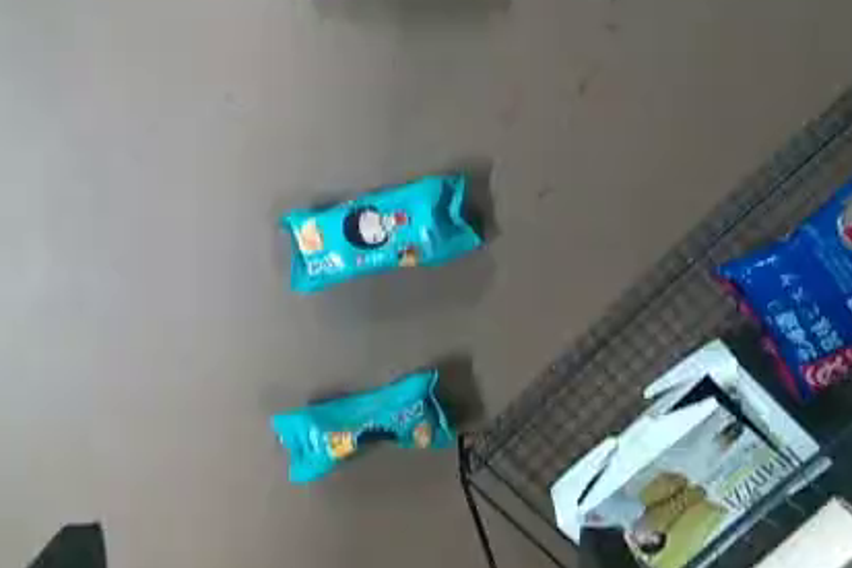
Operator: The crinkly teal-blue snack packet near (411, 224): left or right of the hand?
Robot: right
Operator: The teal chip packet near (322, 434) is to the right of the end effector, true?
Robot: nope
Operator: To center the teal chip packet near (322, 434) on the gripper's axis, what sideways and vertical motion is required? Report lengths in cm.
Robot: left 3.9 centimetres; down 10.9 centimetres
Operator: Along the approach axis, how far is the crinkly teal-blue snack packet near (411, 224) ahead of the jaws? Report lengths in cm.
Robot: about 36.3 centimetres
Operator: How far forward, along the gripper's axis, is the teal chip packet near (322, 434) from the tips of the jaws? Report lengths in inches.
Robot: about 14.4 inches
